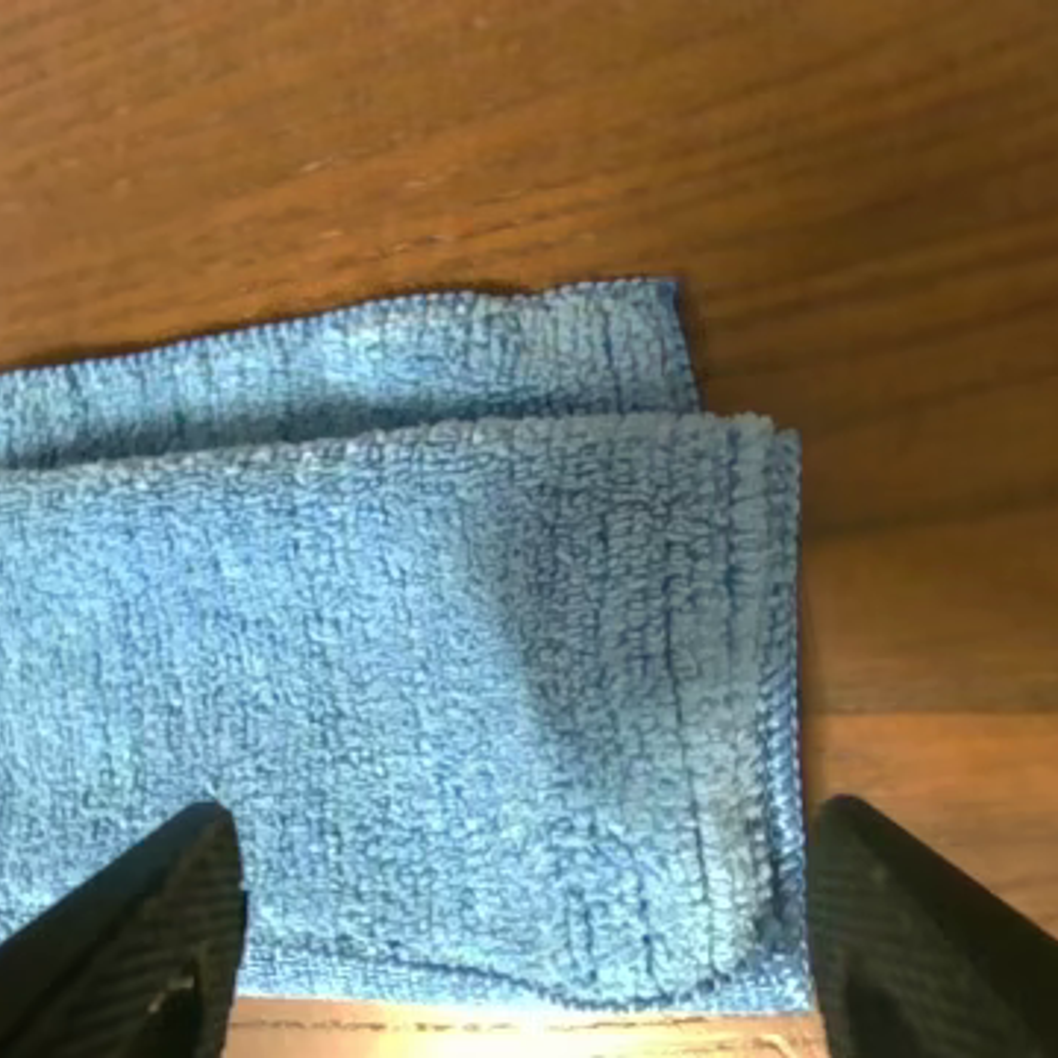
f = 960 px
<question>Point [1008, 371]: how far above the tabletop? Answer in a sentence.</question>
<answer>Its height is 0.0 centimeters.</answer>
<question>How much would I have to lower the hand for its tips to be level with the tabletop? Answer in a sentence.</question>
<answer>The tips are 6.3 centimeters up.</answer>
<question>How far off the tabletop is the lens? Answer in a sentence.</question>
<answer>The camera is at 15.4 centimeters.</answer>
